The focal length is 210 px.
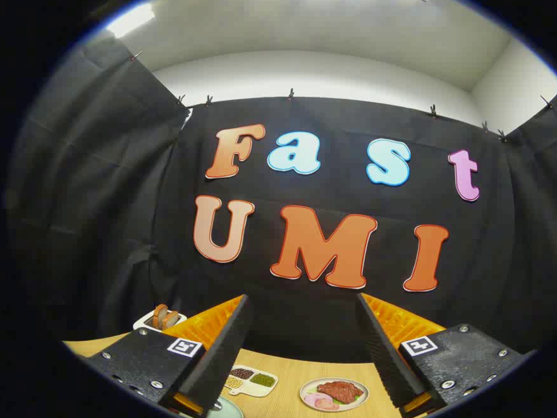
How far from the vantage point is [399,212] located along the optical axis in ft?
2.182

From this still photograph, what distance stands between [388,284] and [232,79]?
1.577 meters

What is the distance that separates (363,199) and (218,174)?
642 mm

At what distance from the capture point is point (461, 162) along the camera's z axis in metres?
0.613

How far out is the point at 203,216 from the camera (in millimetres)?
895

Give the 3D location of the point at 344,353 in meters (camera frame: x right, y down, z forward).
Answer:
(0.237, 0.666, 0.600)

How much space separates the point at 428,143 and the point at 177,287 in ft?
4.614

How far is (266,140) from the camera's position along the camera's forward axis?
891 millimetres

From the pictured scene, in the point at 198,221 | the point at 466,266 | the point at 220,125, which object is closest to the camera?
the point at 466,266

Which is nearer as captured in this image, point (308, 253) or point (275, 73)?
point (308, 253)

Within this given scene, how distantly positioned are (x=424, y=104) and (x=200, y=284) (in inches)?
60.79

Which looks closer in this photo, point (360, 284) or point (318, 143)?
point (360, 284)

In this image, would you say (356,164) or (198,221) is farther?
(198,221)

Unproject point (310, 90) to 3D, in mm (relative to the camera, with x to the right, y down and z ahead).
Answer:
(151, -739, 945)

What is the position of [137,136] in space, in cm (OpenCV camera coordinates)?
(-72.0, -41.0, 79.5)

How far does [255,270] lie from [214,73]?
5.178 ft

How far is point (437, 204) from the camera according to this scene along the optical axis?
623 millimetres

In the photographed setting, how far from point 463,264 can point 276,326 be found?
2.654 ft

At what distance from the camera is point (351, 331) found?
61.9cm

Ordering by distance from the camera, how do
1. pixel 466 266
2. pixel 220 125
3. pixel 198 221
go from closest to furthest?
pixel 466 266 → pixel 198 221 → pixel 220 125

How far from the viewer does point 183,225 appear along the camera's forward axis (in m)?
0.927

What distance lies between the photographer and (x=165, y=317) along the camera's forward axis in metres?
0.464

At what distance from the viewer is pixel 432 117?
691 millimetres
